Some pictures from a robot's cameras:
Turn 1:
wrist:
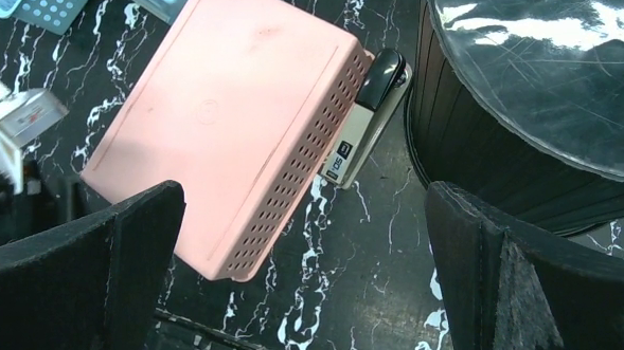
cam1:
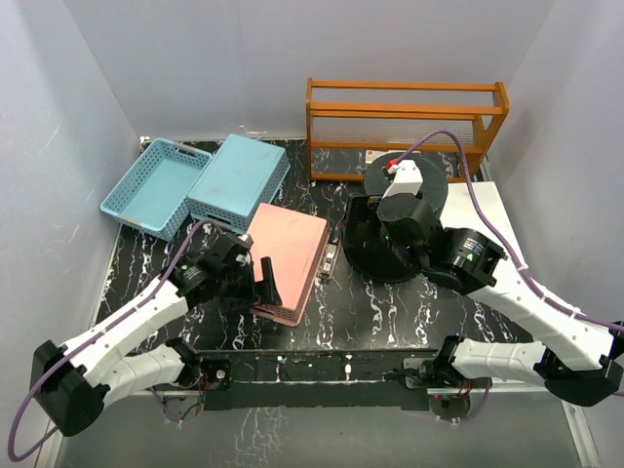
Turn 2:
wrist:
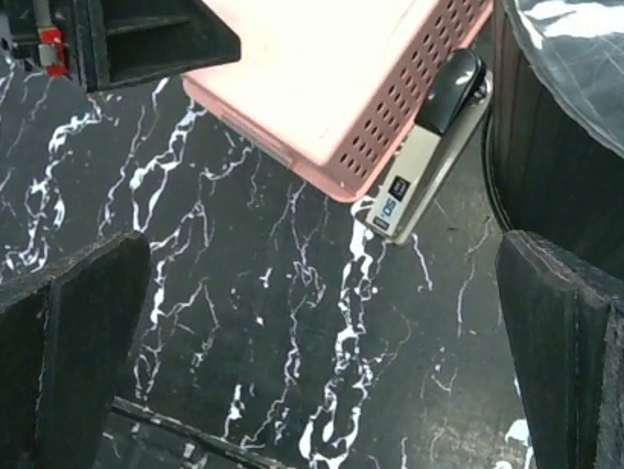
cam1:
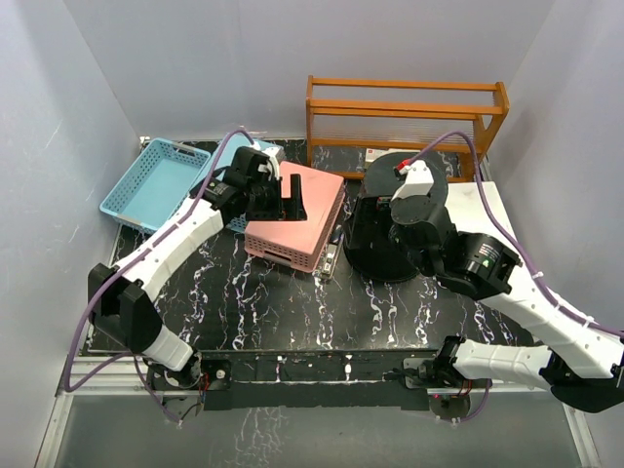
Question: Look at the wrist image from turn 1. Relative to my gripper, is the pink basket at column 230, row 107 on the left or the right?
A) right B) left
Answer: B) left

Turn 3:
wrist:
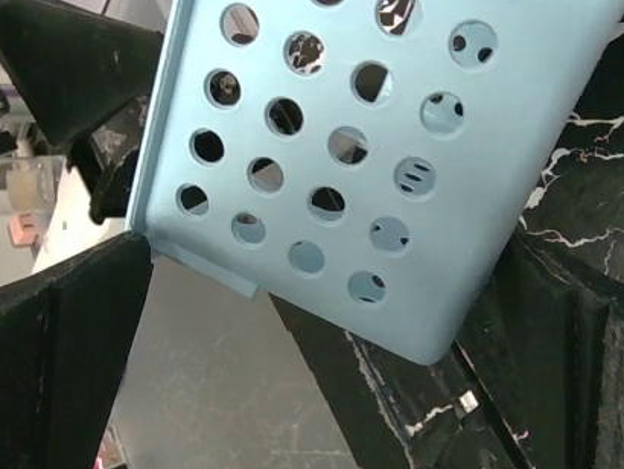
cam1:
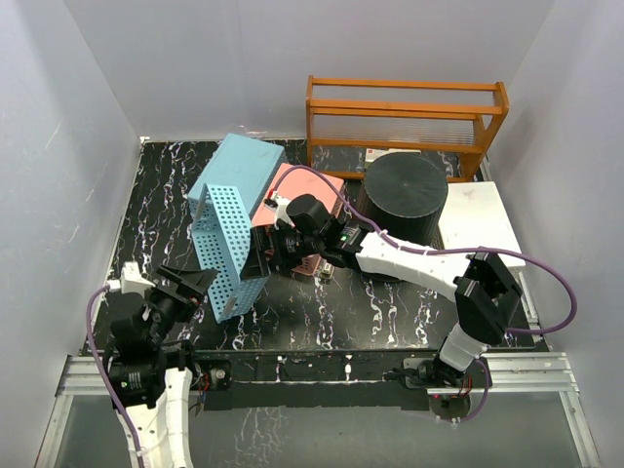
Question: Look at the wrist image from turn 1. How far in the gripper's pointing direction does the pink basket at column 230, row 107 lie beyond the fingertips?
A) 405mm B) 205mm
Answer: B) 205mm

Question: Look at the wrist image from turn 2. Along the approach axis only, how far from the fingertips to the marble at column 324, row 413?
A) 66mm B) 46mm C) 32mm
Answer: A) 66mm

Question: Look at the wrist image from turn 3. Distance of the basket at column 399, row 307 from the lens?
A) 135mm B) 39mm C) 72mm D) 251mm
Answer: A) 135mm

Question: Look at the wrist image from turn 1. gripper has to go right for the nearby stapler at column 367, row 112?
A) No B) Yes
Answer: B) Yes

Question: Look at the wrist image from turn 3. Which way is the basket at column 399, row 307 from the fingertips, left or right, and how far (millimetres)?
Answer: 18mm right.

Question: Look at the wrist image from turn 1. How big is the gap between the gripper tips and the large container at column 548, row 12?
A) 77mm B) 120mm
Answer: B) 120mm

